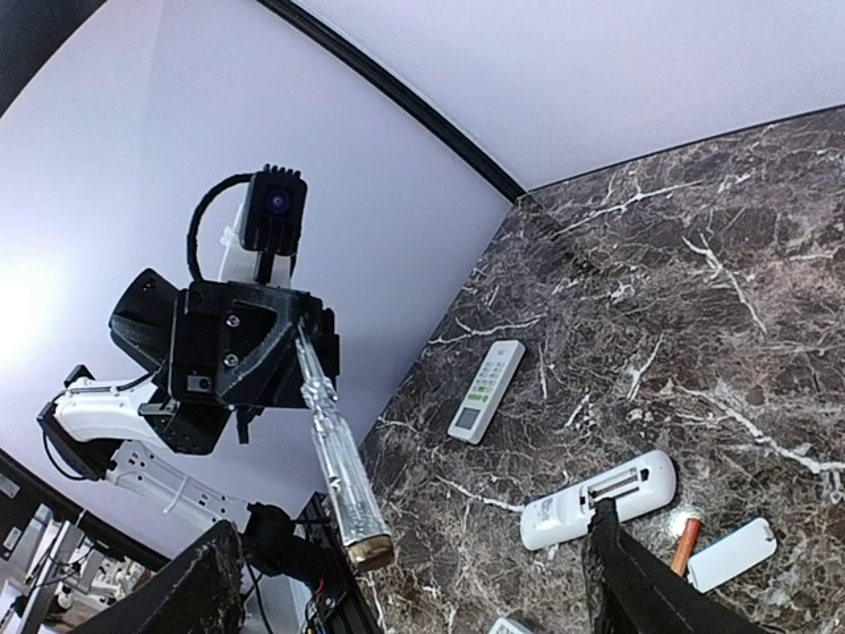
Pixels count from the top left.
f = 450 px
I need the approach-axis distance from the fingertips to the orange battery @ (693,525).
9.5 cm.
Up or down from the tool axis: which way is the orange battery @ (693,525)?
The gripper should go down.
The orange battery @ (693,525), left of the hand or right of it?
Looks like right.
